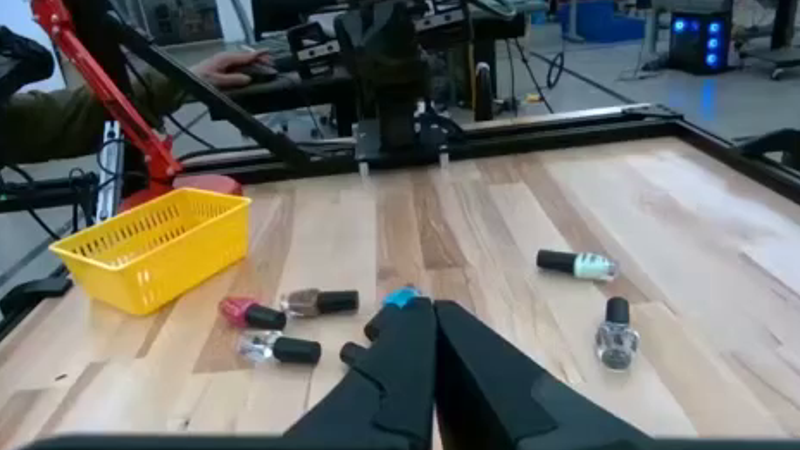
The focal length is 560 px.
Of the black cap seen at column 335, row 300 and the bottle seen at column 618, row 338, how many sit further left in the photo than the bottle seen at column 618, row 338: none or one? one
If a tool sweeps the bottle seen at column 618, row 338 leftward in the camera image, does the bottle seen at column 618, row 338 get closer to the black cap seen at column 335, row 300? yes
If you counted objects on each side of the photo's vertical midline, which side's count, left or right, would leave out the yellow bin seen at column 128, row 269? right
